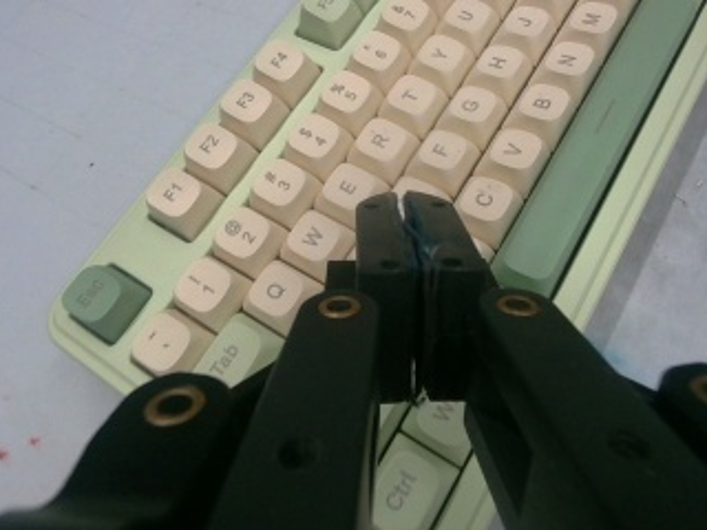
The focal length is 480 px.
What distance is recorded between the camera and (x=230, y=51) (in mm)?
227

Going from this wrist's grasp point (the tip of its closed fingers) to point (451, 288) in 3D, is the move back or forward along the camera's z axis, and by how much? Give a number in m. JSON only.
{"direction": "back", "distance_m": 0.025}

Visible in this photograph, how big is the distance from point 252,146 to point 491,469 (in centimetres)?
12.3

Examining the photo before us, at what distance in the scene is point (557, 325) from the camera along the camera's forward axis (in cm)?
7.1

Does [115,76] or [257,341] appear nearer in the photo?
[257,341]

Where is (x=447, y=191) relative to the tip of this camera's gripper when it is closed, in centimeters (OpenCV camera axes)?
(1.8, -1.8, 3.4)

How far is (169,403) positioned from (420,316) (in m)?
0.044

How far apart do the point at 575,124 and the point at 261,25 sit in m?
0.159

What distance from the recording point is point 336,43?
0.559ft

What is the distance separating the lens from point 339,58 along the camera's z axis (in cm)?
17.0

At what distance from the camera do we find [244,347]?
0.131 m

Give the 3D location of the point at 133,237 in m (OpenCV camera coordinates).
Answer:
(-0.071, -0.009, 0.157)

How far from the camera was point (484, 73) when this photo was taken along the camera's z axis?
15.1 cm

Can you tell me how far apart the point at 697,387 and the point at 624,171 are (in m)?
0.095

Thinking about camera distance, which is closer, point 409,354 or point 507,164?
point 409,354

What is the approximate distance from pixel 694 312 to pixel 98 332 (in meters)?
0.176

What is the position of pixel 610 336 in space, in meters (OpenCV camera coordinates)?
(0.078, 0.022, 0.141)

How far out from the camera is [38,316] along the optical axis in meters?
0.191

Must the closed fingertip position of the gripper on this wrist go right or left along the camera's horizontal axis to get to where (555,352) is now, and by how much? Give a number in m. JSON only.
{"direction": "right", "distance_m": 0.018}

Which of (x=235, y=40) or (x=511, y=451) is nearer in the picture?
(x=511, y=451)

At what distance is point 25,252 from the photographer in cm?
20.5

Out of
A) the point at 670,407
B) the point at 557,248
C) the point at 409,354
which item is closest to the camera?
the point at 670,407

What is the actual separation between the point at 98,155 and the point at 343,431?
211 millimetres

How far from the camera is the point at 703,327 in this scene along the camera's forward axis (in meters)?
0.136

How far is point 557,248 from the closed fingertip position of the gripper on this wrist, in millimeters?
49

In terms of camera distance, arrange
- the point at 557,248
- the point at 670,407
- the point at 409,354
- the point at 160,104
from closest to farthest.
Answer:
1. the point at 670,407
2. the point at 409,354
3. the point at 557,248
4. the point at 160,104

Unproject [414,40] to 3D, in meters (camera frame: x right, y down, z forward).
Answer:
(0.021, -0.076, 0.162)
